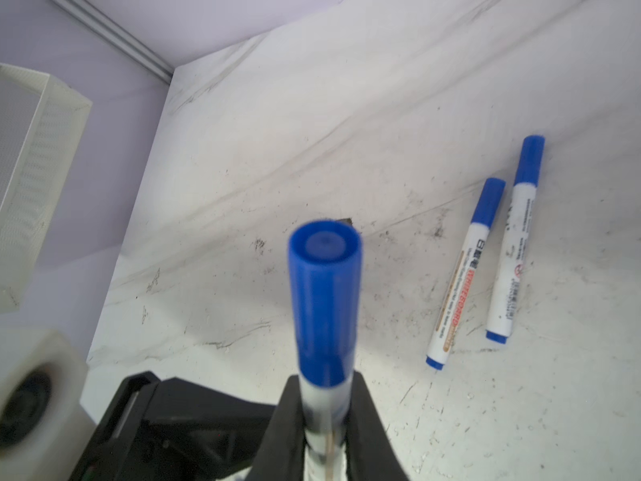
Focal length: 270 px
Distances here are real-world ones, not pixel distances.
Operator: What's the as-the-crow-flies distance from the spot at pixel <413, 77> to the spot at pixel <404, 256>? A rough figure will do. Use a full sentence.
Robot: Taking depth into account, the spot at pixel <413, 77> and the spot at pixel <404, 256> are 17 centimeters apart.
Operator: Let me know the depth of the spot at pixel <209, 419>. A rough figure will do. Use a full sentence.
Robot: The depth of the spot at pixel <209, 419> is 13 centimeters.
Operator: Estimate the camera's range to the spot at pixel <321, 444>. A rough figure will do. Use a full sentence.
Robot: The camera sees the spot at pixel <321, 444> at a depth of 7 centimeters.
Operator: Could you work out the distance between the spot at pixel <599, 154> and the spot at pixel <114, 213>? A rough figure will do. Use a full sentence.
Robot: The spot at pixel <599, 154> and the spot at pixel <114, 213> are 76 centimeters apart.
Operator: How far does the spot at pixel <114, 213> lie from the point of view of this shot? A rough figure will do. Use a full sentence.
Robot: The distance from the camera to the spot at pixel <114, 213> is 59 centimeters.
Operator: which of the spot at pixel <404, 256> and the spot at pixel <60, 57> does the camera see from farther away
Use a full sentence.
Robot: Seen from the camera, of the spot at pixel <404, 256> and the spot at pixel <60, 57> the further one is the spot at pixel <60, 57>.
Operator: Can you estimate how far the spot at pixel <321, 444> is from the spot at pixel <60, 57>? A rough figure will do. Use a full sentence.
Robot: The direct distance between the spot at pixel <60, 57> and the spot at pixel <321, 444> works out to 73 centimeters.
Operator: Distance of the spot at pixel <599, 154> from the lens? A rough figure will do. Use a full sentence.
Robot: Looking through the camera, the spot at pixel <599, 154> is about 18 centimeters away.
